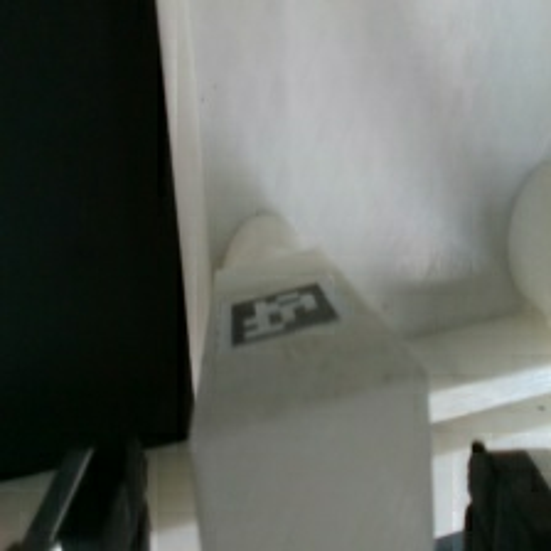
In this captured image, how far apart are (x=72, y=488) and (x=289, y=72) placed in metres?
0.097

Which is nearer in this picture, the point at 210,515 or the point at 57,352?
the point at 210,515

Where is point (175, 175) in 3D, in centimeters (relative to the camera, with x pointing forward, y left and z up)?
(10.9, 2.9, 1.5)

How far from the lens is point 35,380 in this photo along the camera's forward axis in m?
0.143

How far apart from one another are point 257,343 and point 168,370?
88 mm

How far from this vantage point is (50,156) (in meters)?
0.130

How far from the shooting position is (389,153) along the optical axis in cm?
14.4

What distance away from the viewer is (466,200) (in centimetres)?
15.2

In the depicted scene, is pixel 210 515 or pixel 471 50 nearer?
pixel 210 515

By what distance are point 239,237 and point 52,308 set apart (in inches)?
2.68

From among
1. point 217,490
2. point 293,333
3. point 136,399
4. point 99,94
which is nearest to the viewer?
point 217,490

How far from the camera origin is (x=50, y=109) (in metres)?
0.127

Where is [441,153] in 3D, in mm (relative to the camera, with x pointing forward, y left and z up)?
(147, -61, 25)

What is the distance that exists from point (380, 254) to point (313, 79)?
0.151 ft

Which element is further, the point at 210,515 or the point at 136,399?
the point at 136,399

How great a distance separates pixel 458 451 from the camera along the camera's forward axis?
13.9cm

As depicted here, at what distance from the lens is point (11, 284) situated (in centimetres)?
13.6

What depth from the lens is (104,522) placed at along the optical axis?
6.6 centimetres

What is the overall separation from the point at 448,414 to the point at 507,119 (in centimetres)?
6.7

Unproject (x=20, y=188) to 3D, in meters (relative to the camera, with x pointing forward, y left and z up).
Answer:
(0.131, 0.087, 0.016)

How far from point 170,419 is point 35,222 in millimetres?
62

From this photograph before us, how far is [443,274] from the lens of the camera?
15.6 cm

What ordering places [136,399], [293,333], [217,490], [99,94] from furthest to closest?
[136,399]
[99,94]
[293,333]
[217,490]
